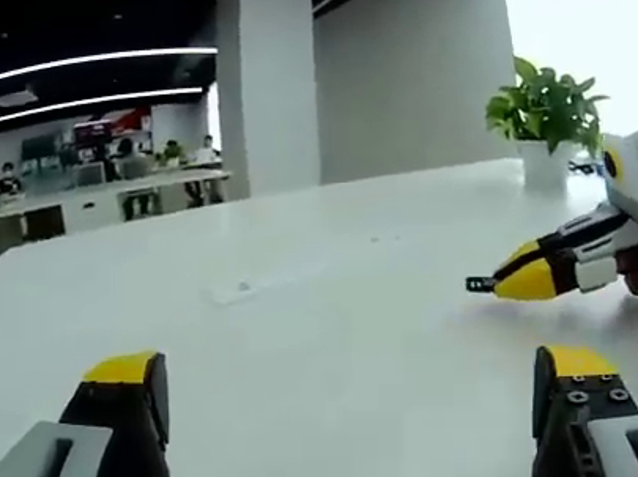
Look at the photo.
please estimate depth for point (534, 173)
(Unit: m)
0.76
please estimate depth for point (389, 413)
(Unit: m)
0.17
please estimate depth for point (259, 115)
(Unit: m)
2.43
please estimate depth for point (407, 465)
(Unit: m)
0.13
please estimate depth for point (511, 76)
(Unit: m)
1.90
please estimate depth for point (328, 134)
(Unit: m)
3.76
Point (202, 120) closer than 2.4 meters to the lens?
No.
